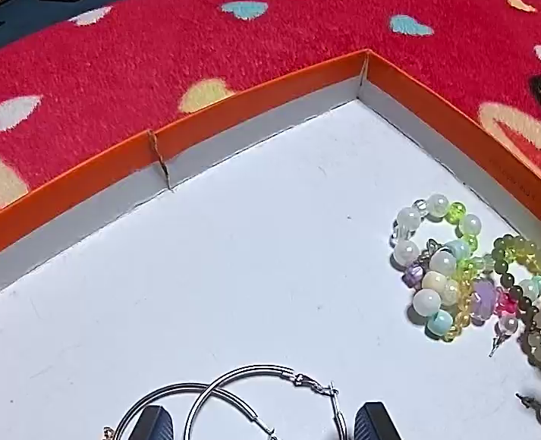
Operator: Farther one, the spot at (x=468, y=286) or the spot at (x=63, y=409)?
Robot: the spot at (x=468, y=286)
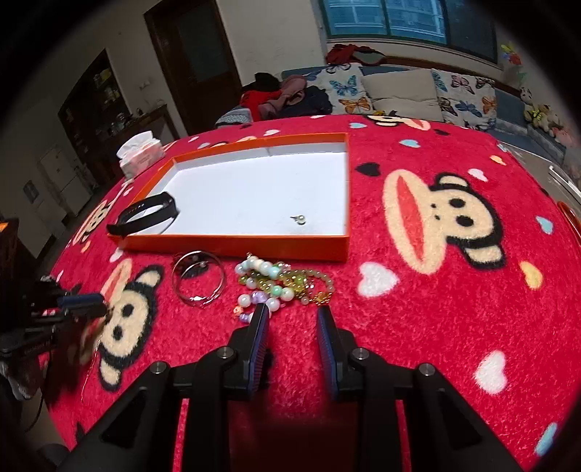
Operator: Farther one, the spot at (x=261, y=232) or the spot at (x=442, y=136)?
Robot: the spot at (x=442, y=136)
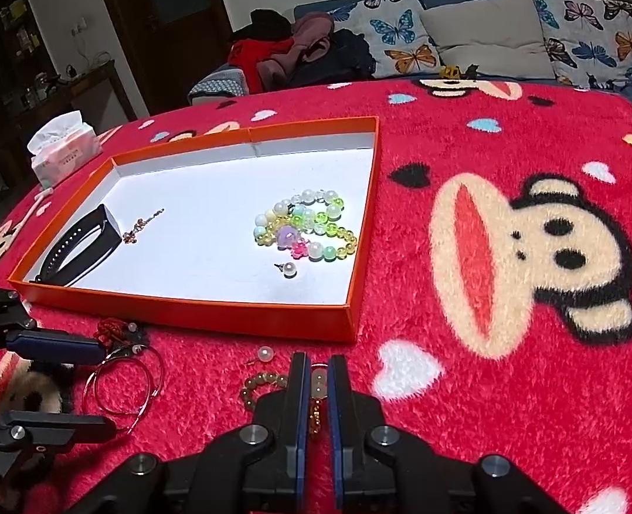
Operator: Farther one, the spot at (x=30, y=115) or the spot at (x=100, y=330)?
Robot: the spot at (x=30, y=115)
